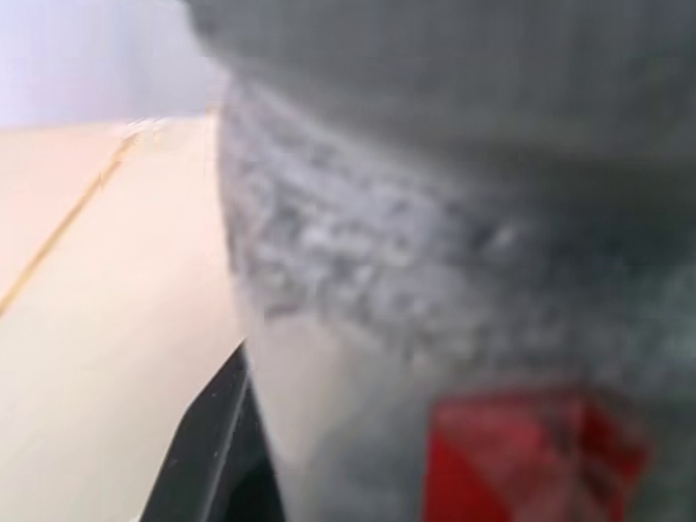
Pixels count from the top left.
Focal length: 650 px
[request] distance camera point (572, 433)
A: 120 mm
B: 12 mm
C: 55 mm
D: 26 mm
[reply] C
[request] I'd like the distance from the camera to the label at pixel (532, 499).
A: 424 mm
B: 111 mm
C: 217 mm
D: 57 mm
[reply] D
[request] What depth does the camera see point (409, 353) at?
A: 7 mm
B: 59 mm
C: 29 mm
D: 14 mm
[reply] B
